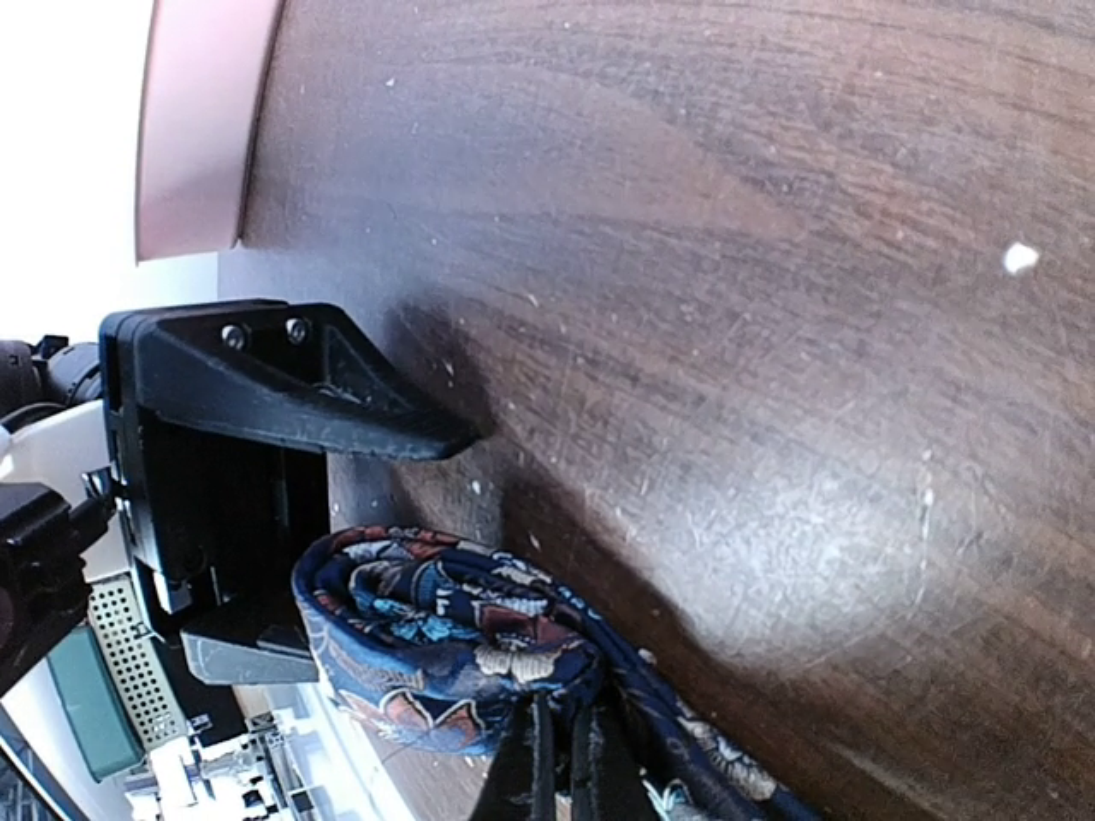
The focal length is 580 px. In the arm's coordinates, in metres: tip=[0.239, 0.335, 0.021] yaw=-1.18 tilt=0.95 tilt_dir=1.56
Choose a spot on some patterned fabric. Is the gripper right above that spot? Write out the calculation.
Patterned fabric: at (435, 631)
Where the gripper would land: (565, 717)
Error right in the picture ≈ -0.012 m
Error up in the picture ≈ 0.018 m
Picture right, in the arm's axes = (cos(yaw), sin(yaw)) = (cos(-1.18), sin(-1.18)) = (0.381, -0.925)
Picture up, in the arm's axes = (-sin(yaw), cos(yaw)) = (0.925, 0.381)
Move = error right × picture right + error up × picture up = -0.012 × (0.381, -0.925) + 0.018 × (0.925, 0.381) = (0.012, 0.018) m
Target = tip + move = (0.239, 0.335) + (0.012, 0.018) = (0.251, 0.353) m
Length of the move = √(0.012² + 0.018²) = 0.022 m
Lined up (within 0.02 m)? 0.022 ≥ 0.02, so no
